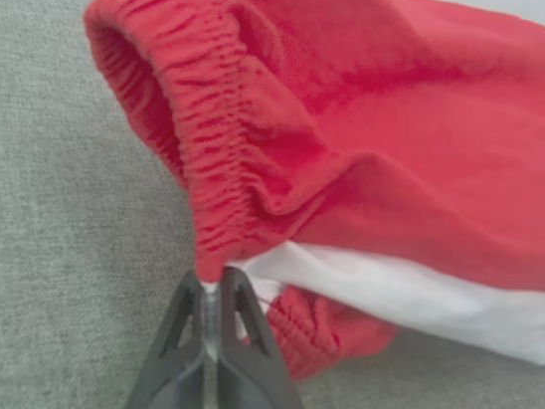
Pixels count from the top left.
Q: How far apart are the gathered waistband located at (x=206, y=121) and the spot at pixel (x=245, y=7) in real space, point to point? Use centimetres.
A: 3.1 cm
Q: Compared with the spot at pixel (x=484, y=184), is the gathered waistband located at (x=206, y=121) closer to the camera?
A: Yes
Q: Guess how far the spot at pixel (x=198, y=60) is from the lens. Use centimetres.
A: 10.3 cm
Q: camera to the spot at pixel (x=533, y=374) distance pls
Use centimetres.
A: 19.3 cm
Q: Calculate the distance from the spot at pixel (x=409, y=393) to the spot at pixel (x=124, y=167). Use centimetres.
A: 11.8 cm
Q: Give me the range from the camera to the spot at pixel (x=124, y=167). Use centimetres.
A: 15.7 cm
Q: Estimate depth: the spot at pixel (x=409, y=393). Use centimetres.
A: 15.6 cm
Q: How far does the spot at pixel (x=245, y=7) lie from the point of view of this shot? Use centimetres.
A: 11.6 cm
